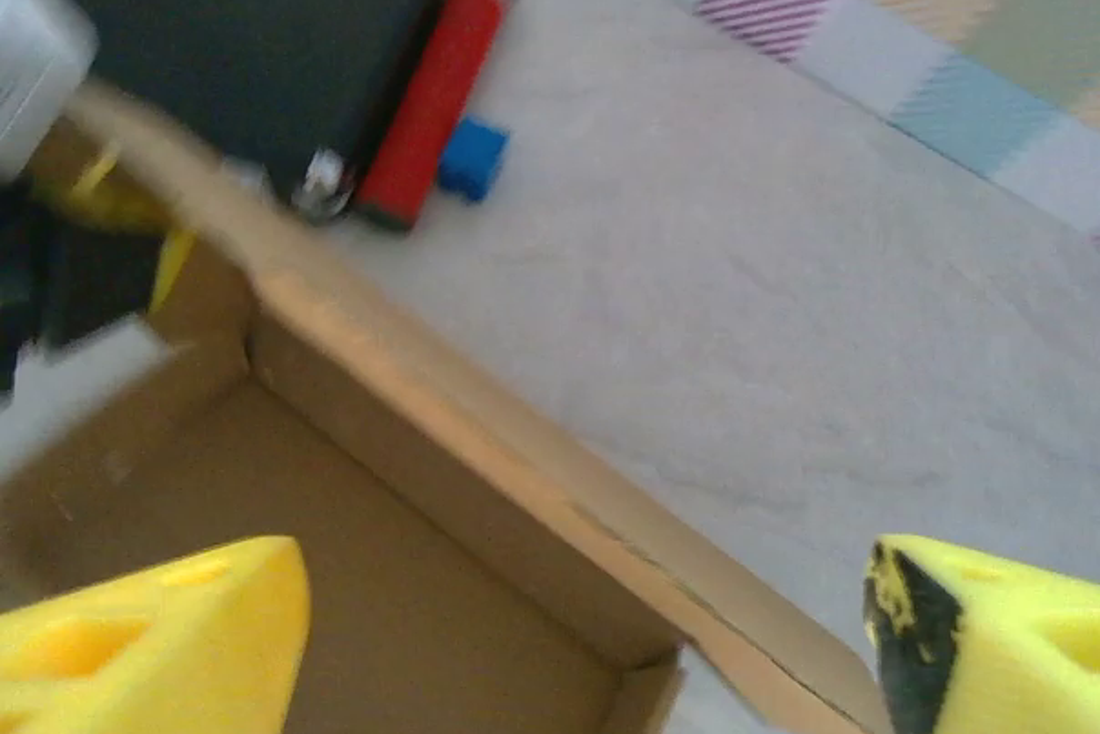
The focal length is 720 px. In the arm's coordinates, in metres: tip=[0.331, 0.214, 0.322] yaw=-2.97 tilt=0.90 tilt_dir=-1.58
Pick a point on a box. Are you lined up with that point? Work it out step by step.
Box: at (507, 592)
Where the gripper would land, going straight down: (454, 614)
Offset right in the picture ≈ 0.026 m
Offset up in the picture ≈ 0.011 m
Picture right, in the arm's axes = (cos(yaw), sin(yaw)) = (cos(-2.97), sin(-2.97)) = (-0.985, -0.171)
Picture up, in the arm's axes = (-sin(yaw), cos(yaw)) = (0.171, -0.985)
Move = offset right × picture right + offset up × picture up = 0.026 × (-0.985, -0.171) + 0.011 × (0.171, -0.985) = (-0.024, -0.015) m
New position = tip + move = (0.331, 0.214) + (-0.024, -0.015) = (0.307, 0.199) m
Distance to move = √((-0.024)² + (-0.015)²) = 0.028 m
Lined up (within 0.02 m)? 0.028 ≥ 0.02, so no
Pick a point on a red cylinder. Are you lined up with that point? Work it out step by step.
Red cylinder: at (390, 197)
Where the gripper would land, going straight down: (454, 614)
Offset right in the picture ≈ -0.053 m
Offset up in the picture ≈ 0.225 m
Picture right, in the arm's axes = (cos(yaw), sin(yaw)) = (cos(-2.97), sin(-2.97)) = (-0.985, -0.171)
Picture up, in the arm's axes = (-sin(yaw), cos(yaw)) = (0.171, -0.985)
Move = offset right × picture right + offset up × picture up = -0.053 × (-0.985, -0.171) + 0.225 × (0.171, -0.985) = (0.091, -0.213) m
New position = tip + move = (0.331, 0.214) + (0.091, -0.213) = (0.422, 0.001) m
Distance to move = √(0.091² + (-0.213)²) = 0.232 m
Lined up (within 0.02 m)? 0.232 ≥ 0.02, so no
